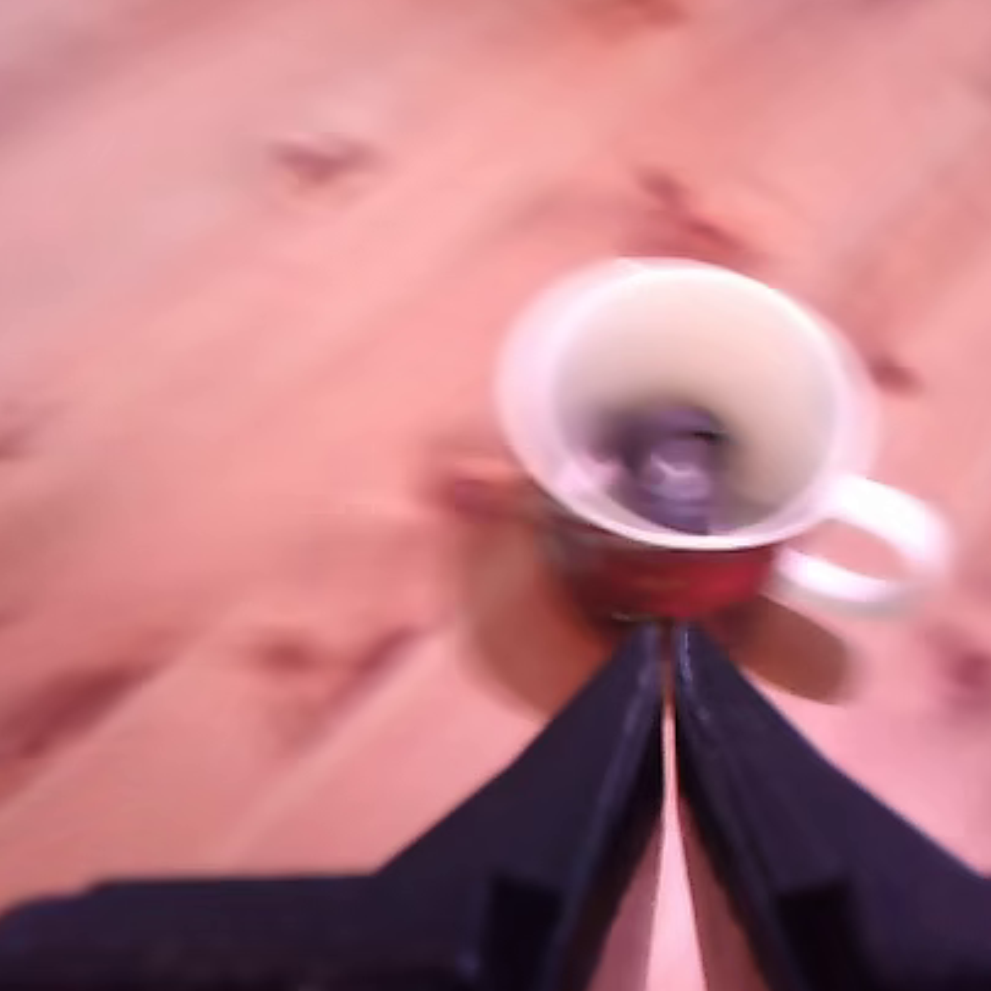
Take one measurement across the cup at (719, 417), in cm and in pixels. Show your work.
Real size ≈ 8.7 cm
Opposite edges: (716, 267), (725, 607)
Apparent size = √((725 - 716)² + (607 - 267)²) = 340 px
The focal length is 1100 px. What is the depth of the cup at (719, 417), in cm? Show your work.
Depth = focal length · real size / apparent size = 1100 · 8.7 / 340 = 28.1 cm
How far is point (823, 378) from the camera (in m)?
0.29
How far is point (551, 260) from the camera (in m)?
0.39
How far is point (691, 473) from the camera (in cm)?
30.7
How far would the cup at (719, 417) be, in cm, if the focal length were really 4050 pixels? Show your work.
Depth = focal length · real size / apparent size = 4050 · 8.7 / 340 = 103.6 cm
